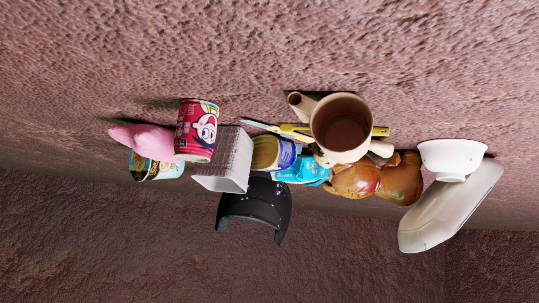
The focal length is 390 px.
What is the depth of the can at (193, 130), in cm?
64.1
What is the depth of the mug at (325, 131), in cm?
56.3
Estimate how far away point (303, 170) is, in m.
0.86
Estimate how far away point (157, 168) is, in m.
1.00
